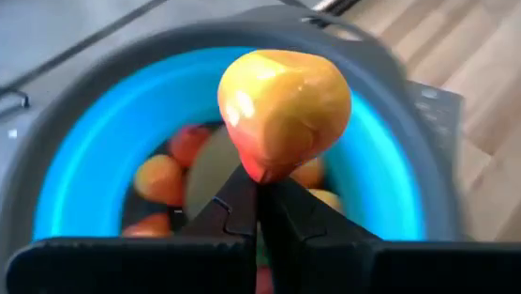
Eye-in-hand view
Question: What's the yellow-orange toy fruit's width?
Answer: 1.4 inches

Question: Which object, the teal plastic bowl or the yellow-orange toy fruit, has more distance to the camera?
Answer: the teal plastic bowl

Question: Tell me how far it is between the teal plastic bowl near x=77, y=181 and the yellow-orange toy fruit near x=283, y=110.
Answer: 5.4 inches

